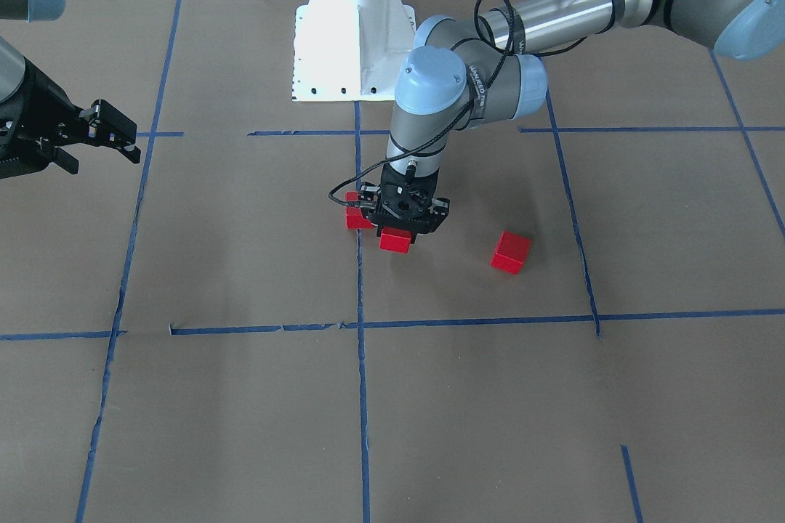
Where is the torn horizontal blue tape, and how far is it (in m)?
(226, 330), 0.820 m
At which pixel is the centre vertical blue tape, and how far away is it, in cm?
(364, 419), 77.6 cm
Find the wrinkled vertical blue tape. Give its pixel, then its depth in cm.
(560, 156), 99.7 cm
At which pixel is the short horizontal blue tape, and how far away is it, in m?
(68, 334), 0.809 m
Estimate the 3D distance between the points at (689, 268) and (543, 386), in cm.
35.7
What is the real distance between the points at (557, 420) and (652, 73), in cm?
79.3
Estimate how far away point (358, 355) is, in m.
0.815
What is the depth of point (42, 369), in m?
0.785
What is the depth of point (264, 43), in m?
1.078
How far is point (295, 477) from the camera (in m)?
0.734
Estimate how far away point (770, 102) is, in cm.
107.8
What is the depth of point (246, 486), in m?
0.730
